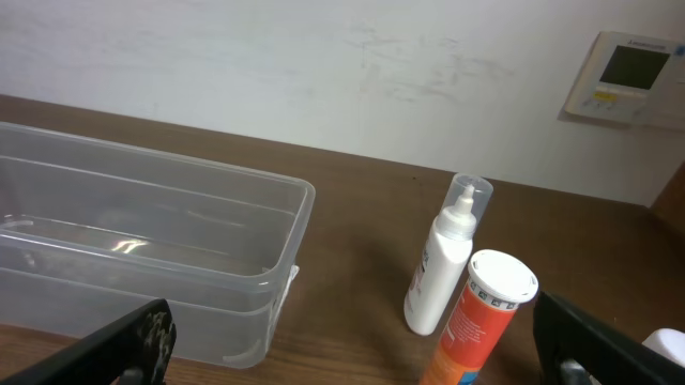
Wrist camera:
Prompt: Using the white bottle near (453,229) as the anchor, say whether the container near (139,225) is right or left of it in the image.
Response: left

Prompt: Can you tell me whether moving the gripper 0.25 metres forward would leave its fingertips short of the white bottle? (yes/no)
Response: No

